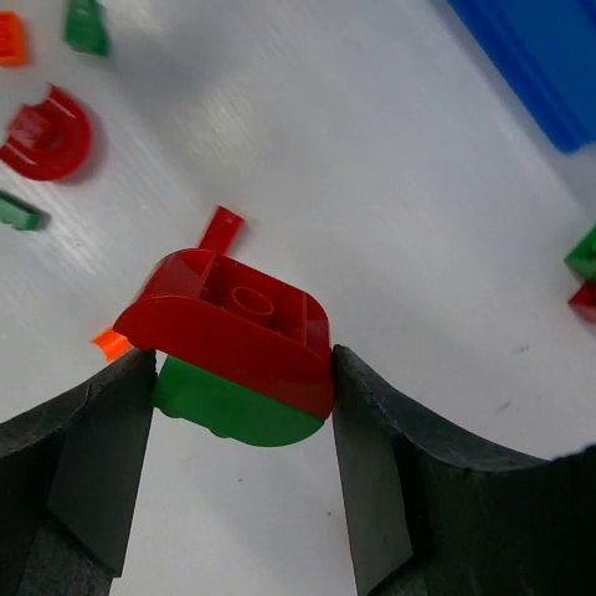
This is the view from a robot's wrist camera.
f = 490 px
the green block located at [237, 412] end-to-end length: 44 millimeters.
